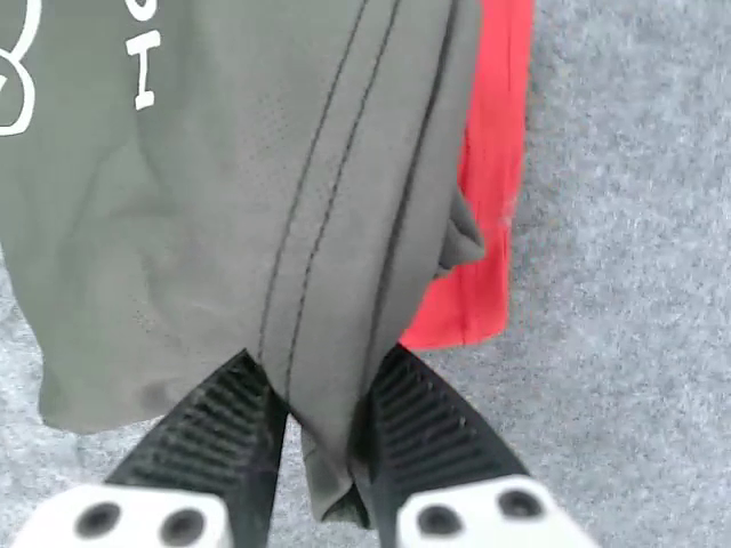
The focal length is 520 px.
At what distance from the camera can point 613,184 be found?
22.0 cm

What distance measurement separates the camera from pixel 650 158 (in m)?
0.22

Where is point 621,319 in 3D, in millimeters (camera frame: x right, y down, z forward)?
(118, 24, 235)

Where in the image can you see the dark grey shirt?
(227,194)

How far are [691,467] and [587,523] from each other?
5.8 centimetres

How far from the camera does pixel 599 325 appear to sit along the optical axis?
0.770 feet

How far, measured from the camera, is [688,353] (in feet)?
0.79

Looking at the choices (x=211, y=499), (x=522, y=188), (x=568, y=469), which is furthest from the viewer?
(x=568, y=469)

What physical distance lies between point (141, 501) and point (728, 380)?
26.7 centimetres

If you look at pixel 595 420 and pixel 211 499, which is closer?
pixel 211 499

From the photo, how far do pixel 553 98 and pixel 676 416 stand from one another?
0.530ft

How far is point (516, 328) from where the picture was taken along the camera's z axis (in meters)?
0.23

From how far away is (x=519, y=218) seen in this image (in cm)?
22.2

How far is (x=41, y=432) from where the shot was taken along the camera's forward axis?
0.23 m

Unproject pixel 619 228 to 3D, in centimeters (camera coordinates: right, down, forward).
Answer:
(11.2, -1.6, 22.5)

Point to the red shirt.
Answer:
(486,227)

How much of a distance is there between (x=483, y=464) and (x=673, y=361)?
0.651 ft

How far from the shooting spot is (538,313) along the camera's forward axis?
23.2 cm

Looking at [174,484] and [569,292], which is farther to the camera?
[569,292]
